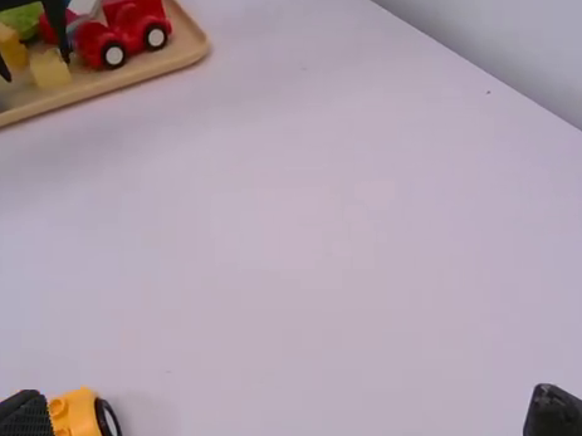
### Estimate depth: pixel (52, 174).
around 39.6 centimetres

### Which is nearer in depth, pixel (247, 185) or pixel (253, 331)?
pixel (253, 331)

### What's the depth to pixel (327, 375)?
around 25.9 centimetres

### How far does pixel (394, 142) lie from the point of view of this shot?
around 38.8 centimetres

